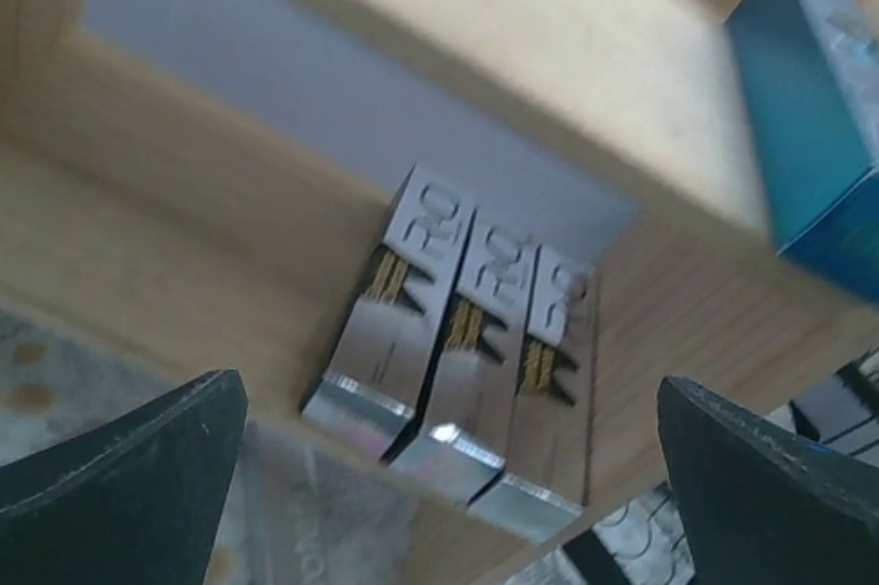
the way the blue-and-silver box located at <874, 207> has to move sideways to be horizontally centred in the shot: left.
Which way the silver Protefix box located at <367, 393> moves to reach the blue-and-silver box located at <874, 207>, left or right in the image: right.
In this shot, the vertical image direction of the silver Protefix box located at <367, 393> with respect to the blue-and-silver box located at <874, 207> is down.
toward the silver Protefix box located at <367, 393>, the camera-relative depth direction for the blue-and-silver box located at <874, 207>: farther
